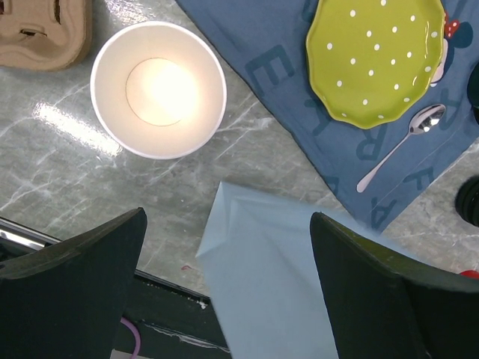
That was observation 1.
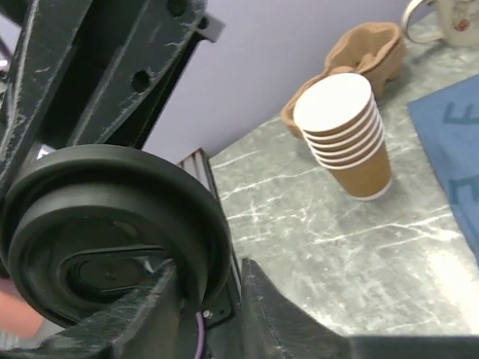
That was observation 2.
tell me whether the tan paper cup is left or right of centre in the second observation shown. right
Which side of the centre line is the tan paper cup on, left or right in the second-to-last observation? left
